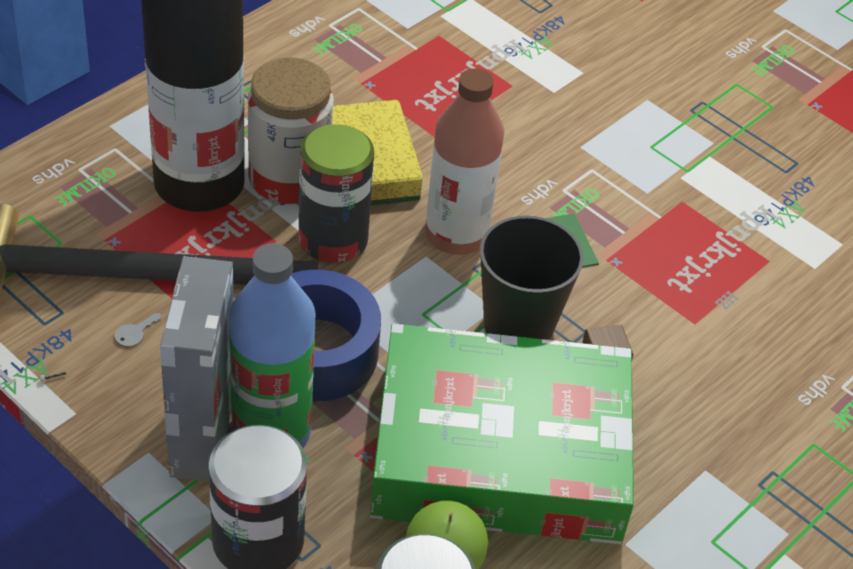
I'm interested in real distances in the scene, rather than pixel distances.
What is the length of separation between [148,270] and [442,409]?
31.6cm

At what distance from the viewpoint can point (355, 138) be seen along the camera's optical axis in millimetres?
1463

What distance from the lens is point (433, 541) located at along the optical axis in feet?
3.937

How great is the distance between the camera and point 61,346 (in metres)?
1.436

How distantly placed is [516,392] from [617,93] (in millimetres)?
472

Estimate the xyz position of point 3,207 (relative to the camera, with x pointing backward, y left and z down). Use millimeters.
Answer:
(-1505, 390, -71)

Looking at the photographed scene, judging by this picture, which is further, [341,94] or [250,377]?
[341,94]

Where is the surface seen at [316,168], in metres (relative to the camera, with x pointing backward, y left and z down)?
(-1.438, 0.097, -0.102)

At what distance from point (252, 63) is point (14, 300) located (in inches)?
15.37

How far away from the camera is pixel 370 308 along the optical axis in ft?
4.687

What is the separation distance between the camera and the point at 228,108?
4.849ft

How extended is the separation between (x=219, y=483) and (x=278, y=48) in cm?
64.0

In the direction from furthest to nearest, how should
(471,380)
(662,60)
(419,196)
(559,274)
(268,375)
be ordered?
(662,60), (419,196), (559,274), (471,380), (268,375)

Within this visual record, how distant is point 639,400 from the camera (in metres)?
1.444

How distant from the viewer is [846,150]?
1.684 metres

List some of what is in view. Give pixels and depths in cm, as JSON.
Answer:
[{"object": "can", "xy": [258, 498], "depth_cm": 121.4}, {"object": "box", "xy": [197, 365], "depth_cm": 123.9}]

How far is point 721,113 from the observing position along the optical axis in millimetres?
1708

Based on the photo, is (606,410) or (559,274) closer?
(606,410)
